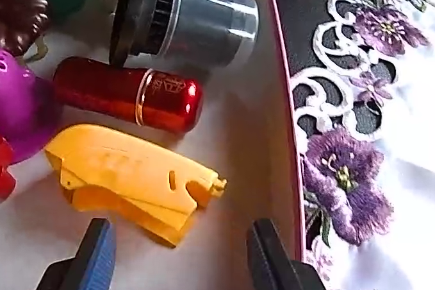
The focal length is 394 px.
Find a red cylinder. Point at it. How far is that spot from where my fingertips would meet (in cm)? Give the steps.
Where the fingertips would meet: at (183, 231), depth ≈ 12.9 cm
Red cylinder: at (125, 92), depth ≈ 17.5 cm
Ahead = object depth - fingertip depth = 17.5 - 12.9 = 4.6 cm
Right of the fingertips ≈ -2.5 cm
Down from the fingertips ≈ -5.0 cm
Distance = √(ahead² + right² + down²) = √(4.6² + (-2.5)² + (-5.0)²) = 7.2 cm
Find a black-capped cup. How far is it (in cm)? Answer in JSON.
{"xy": [190, 19], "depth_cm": 17.4}
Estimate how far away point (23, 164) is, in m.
0.18
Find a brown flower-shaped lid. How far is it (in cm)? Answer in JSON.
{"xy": [4, 22], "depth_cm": 19.3}
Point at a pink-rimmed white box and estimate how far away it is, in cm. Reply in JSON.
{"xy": [272, 35], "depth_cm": 19.5}
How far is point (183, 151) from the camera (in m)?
0.18
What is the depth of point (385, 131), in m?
0.19
